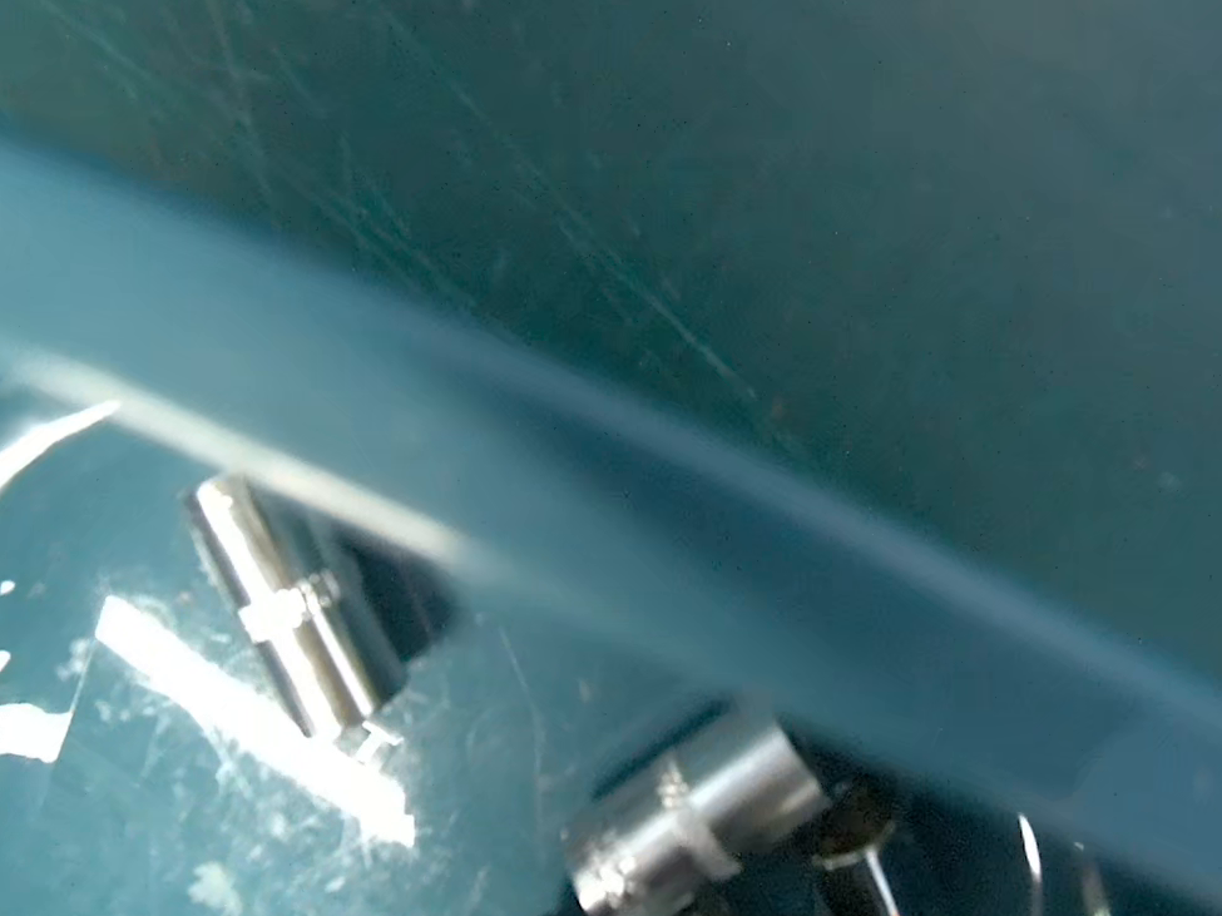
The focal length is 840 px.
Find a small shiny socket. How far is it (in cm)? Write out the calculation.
Pixel: (727, 795)
Opposite edges: (576, 900), (793, 748)
Span in pixels = sqrt((793 - 576)^2 + (900 - 748)^2) = 265 px
True span ≈ 2.7 cm
Distance = focal length * true span / span in pixels = 840 * 2.7 / 265 = 8.6 cm
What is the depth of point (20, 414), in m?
0.086
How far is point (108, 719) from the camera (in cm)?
9.2
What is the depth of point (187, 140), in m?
0.082
